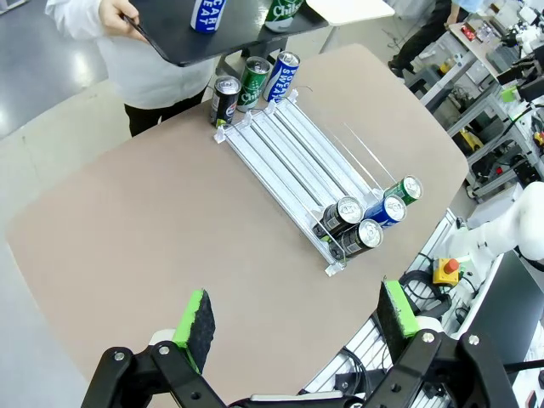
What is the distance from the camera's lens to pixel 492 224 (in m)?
0.76

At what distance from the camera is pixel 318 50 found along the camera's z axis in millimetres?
2316

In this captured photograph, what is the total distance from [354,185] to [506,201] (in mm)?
1828

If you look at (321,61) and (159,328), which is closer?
(159,328)

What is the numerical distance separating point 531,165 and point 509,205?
17.16 inches

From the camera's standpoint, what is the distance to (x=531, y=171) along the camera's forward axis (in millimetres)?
1762

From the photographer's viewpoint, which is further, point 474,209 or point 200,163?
point 474,209

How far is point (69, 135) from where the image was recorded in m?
1.43

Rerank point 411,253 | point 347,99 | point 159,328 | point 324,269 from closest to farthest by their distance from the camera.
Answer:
point 159,328
point 324,269
point 411,253
point 347,99

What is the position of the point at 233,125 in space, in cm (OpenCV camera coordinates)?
(-8.4, -18.1, 66.0)

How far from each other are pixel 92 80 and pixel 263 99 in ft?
4.97

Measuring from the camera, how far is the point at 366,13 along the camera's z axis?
3.693ft

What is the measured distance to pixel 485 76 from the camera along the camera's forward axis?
242.0 centimetres

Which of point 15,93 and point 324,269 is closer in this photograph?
point 324,269

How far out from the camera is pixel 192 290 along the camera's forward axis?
518 mm

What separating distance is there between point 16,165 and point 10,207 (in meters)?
0.25

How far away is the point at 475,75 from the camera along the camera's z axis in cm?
252.1

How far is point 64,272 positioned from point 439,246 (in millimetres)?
1034

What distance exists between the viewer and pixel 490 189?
2.01 meters

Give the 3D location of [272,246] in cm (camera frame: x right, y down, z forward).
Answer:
(0.2, 7.4, 59.3)

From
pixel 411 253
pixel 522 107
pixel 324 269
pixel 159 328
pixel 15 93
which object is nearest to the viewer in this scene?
pixel 159 328

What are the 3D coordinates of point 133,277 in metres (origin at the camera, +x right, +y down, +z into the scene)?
(-0.241, 0.123, 0.495)

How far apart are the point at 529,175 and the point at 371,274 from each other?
2.17 meters
